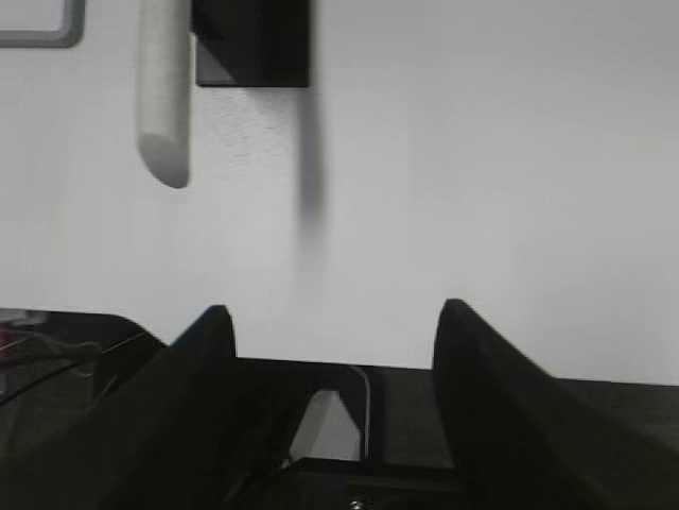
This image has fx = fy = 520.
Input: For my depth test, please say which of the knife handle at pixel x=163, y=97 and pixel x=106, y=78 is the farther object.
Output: Pixel x=106, y=78
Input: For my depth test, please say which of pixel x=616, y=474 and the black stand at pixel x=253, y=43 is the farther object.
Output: The black stand at pixel x=253, y=43
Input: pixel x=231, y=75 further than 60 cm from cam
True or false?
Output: False
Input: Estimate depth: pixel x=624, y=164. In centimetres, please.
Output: ~33.1 cm
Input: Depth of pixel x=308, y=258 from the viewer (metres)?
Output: ~0.349 m
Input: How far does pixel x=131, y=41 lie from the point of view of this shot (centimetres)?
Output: ~37.0 cm
